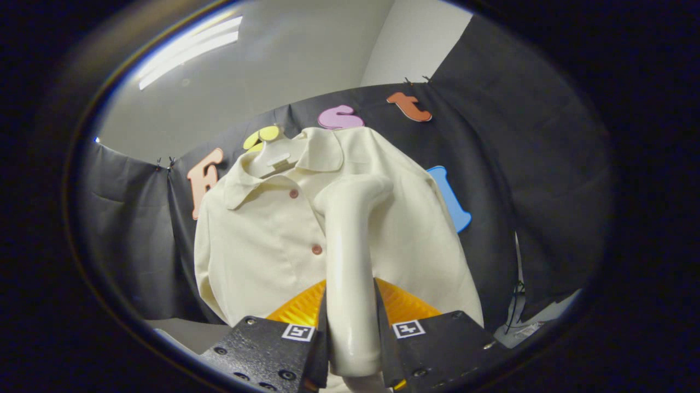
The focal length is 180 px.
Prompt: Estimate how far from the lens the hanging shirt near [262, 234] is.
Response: 23.9 centimetres.

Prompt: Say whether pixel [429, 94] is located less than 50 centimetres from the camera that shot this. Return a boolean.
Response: False

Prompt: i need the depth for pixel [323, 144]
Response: 31.0 centimetres.

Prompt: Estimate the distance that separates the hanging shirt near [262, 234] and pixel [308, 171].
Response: 13.8 centimetres.

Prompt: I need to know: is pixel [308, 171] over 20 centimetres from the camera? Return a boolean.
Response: True

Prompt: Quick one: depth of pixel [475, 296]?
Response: 18.6 centimetres.

